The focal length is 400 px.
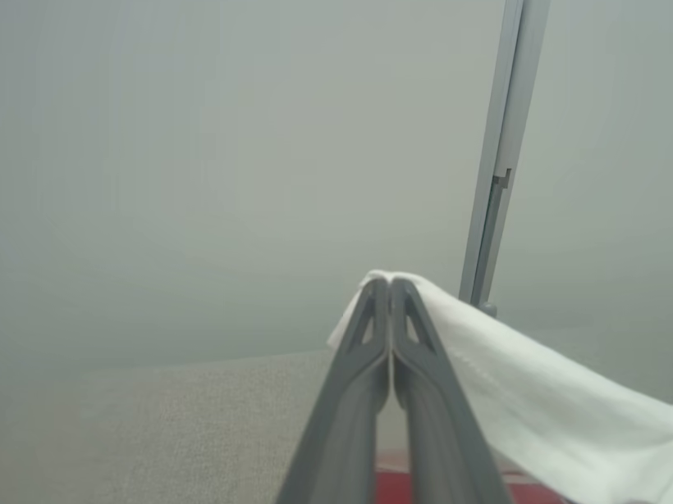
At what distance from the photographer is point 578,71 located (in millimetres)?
598

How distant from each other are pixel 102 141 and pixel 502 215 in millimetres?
607

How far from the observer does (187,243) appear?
24.15 inches

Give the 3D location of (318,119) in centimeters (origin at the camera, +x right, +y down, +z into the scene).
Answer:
(-2.3, -18.6, 57.4)

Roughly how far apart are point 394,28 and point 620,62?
390 millimetres

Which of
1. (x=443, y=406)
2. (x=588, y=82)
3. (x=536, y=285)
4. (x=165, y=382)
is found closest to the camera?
(x=443, y=406)

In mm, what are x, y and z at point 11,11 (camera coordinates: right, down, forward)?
(-357, -265, 481)

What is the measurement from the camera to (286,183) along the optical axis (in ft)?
1.974

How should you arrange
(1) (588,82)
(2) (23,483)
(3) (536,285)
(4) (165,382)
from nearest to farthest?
(2) (23,483), (4) (165,382), (1) (588,82), (3) (536,285)

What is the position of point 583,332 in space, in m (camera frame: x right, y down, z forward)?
(0.295, 0.096, 0.441)

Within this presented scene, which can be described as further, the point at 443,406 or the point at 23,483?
the point at 23,483

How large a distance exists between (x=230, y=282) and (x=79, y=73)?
0.322 metres

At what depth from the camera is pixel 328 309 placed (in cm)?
69.2

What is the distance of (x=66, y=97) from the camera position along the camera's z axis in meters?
0.523

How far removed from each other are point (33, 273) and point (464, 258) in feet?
2.124

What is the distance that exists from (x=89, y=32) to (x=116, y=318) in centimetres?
38.2

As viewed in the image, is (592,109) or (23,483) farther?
(592,109)

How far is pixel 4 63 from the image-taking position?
49.9cm

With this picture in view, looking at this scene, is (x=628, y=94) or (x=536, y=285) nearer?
(x=628, y=94)

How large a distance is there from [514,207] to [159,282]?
0.588 m

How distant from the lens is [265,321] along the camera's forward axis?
2.238ft

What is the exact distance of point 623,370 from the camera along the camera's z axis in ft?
1.188

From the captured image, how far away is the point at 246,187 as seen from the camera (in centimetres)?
59.6
